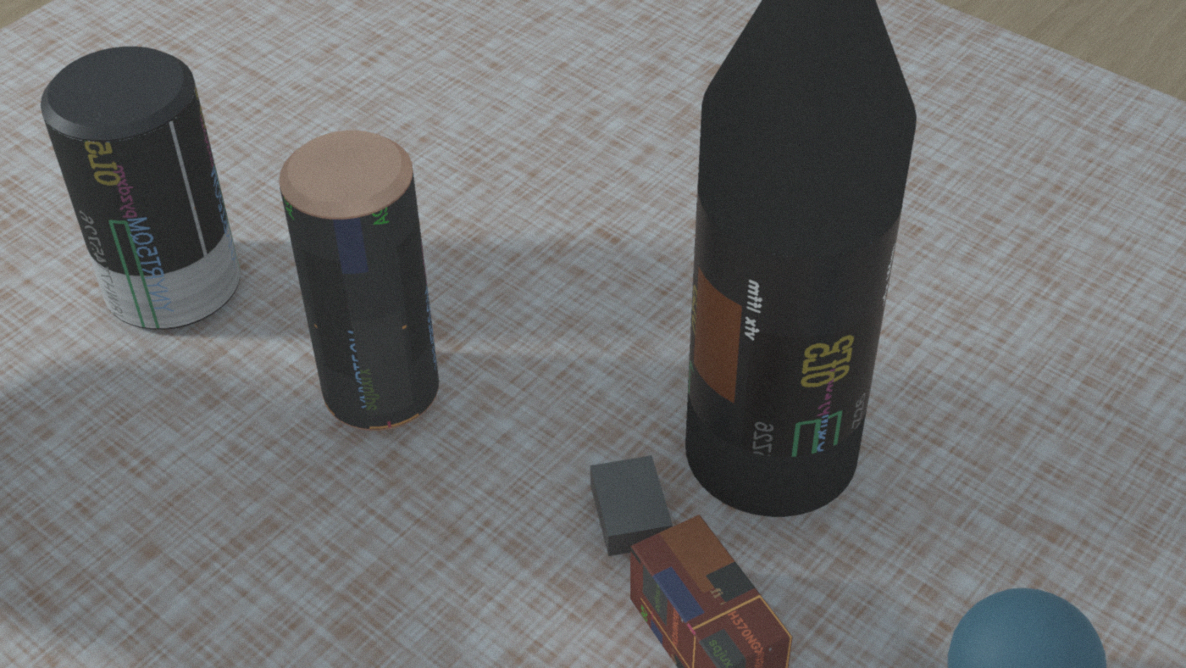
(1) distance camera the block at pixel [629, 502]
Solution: 64.2 cm
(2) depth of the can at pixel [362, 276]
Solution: 61.7 cm
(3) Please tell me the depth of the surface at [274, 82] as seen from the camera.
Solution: 87.2 cm
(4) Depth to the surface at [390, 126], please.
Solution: 84.2 cm
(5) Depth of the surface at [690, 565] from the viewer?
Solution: 59.0 cm
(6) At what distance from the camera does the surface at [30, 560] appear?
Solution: 64.2 cm
